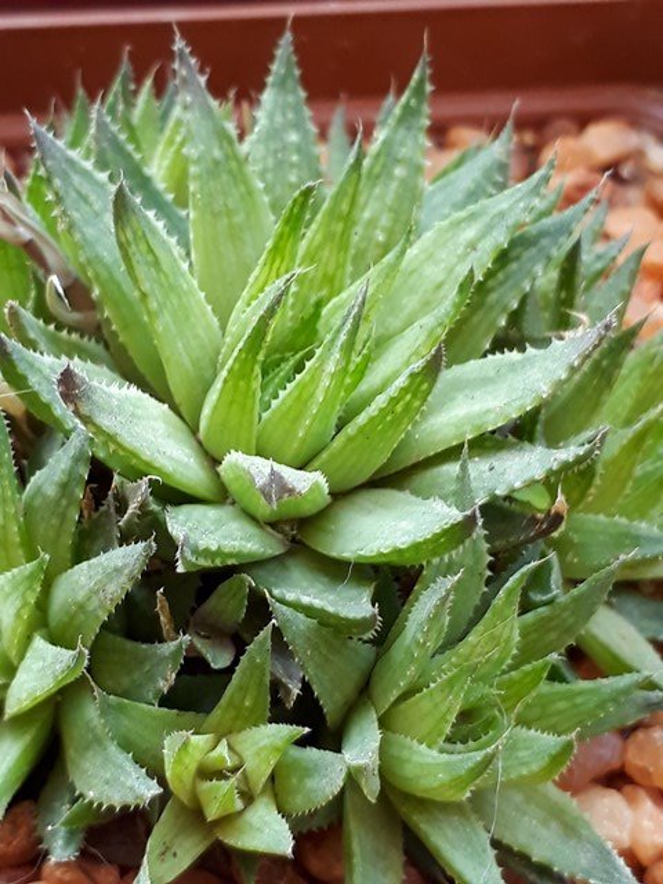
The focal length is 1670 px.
What is the depth value of the spot at (547, 718)? In centimeters, please. Just the number.
Answer:
17.9
How far does the camera sit from the spot at (377, 677)? In centimeters, please. Just the number.
Answer:
17.4
Please compare the spot at (250, 431) and the spot at (560, 294) and say which is nearer to the camera.
Answer:
spot at (250, 431)
Camera distance of the green fleshy leaf at (220, 195)? In centimeters, please. Just the number.
Answer:
18.7
Does the orange pebble at (608, 814) lie beyond 50 centimeters of the camera? (Y/N)
Answer:
N
